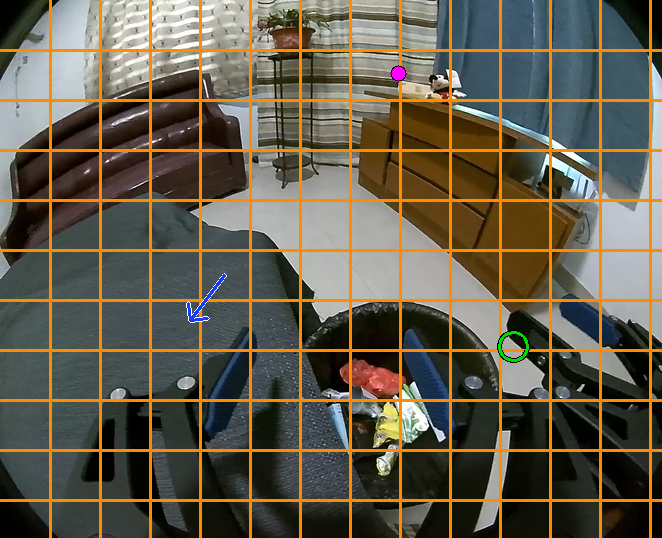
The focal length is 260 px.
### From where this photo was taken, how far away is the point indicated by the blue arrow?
Around 16.7 centimetres.

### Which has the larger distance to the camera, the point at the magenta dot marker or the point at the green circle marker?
The point at the magenta dot marker, I'd say.

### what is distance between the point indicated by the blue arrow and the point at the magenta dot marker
I'd say 192.4 centimetres.

